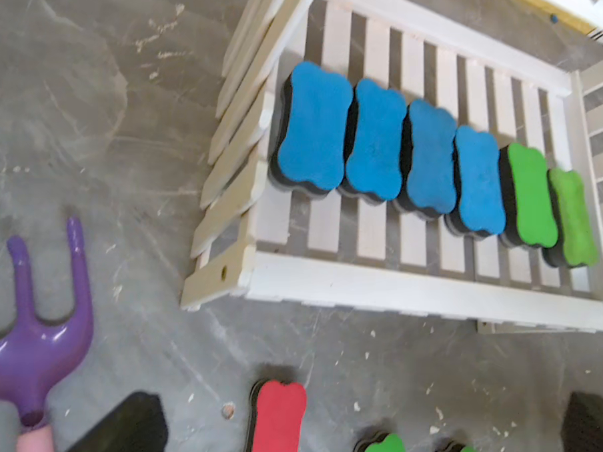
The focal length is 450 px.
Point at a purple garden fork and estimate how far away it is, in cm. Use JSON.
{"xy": [14, 368], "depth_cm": 27.0}
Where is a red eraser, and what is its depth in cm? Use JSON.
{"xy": [281, 399], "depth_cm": 32.5}
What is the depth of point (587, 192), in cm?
36.8
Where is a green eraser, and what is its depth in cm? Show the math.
Location: (574, 251)
Endpoints: (571, 171), (571, 266)
Apparent span = 266 - 171 = 95 px
Real span ≈ 7.0 cm
Depth = focal length * real span / apparent span = 450 * 7.0 / 95 = 33.2 cm
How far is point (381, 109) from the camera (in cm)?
28.2
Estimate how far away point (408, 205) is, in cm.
27.6
